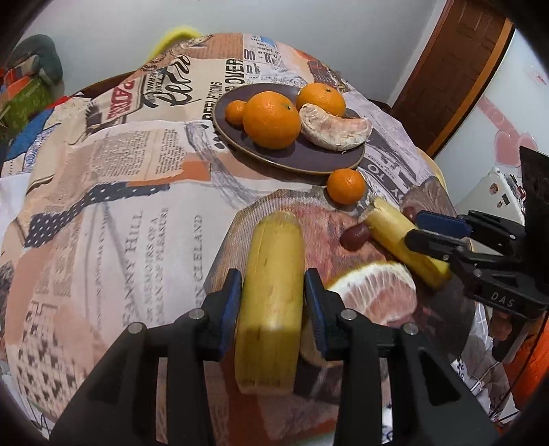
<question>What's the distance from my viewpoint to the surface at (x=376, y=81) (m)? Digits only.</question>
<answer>1.604</answer>
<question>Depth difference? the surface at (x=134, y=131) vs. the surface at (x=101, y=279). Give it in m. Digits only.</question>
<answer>0.076</answer>
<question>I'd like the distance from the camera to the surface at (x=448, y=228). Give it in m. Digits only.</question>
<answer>0.145</answer>
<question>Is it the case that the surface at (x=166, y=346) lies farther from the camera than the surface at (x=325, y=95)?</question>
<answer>No</answer>
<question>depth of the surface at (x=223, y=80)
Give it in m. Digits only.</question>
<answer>0.354</answer>
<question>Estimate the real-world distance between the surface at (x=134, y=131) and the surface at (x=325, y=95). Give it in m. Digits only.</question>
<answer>0.228</answer>
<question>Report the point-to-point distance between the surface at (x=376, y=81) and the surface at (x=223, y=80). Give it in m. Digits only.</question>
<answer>2.021</answer>
